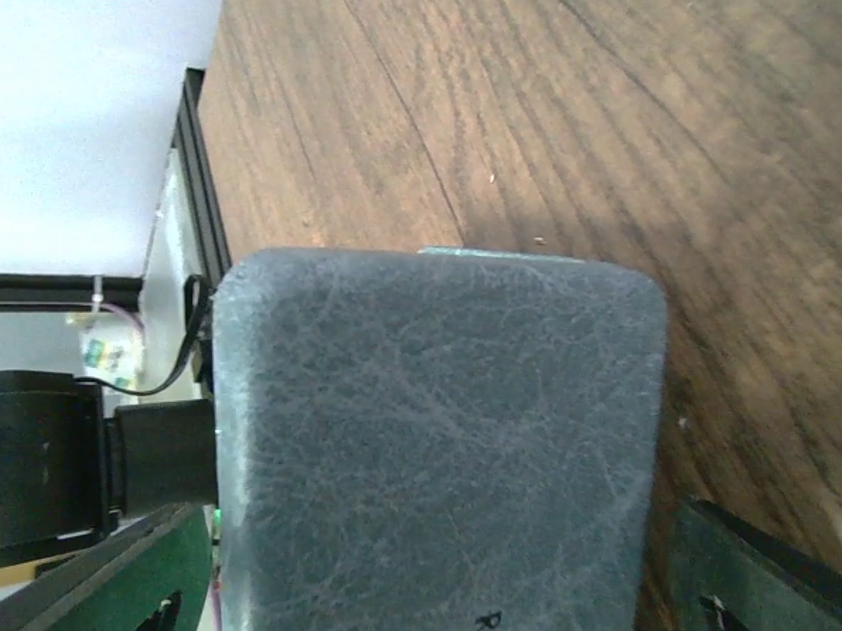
Please say distance from gripper finger tip until the grey case at (439, 418). Use centimetres. Around 3.8 cm
